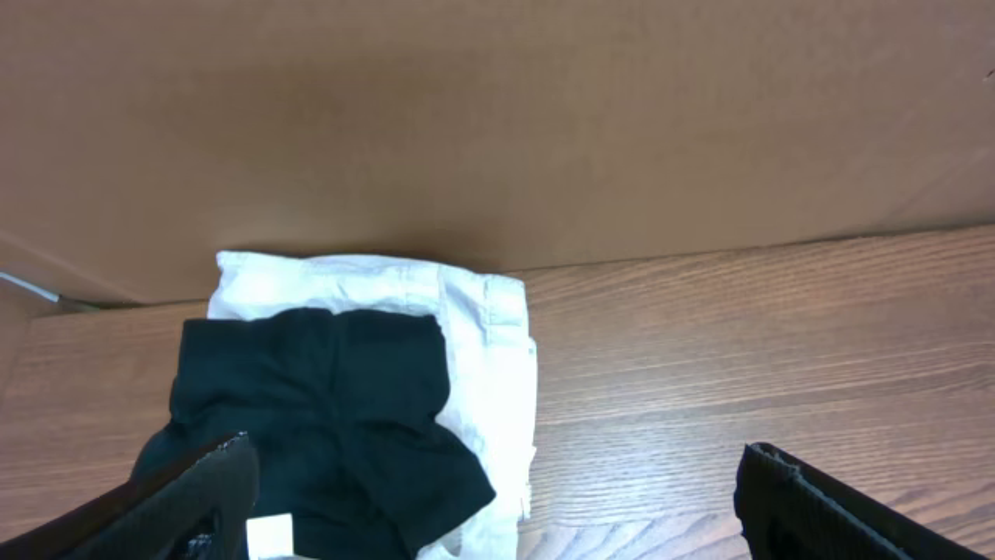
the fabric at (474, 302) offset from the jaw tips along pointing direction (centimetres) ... 30
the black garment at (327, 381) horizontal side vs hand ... left
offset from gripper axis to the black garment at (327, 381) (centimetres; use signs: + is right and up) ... (-13, -16)
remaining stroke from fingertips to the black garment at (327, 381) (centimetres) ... 23
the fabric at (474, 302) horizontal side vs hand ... left
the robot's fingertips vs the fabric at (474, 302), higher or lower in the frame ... lower
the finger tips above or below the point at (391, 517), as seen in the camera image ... above
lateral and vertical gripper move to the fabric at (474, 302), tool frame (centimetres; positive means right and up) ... (-2, -13)
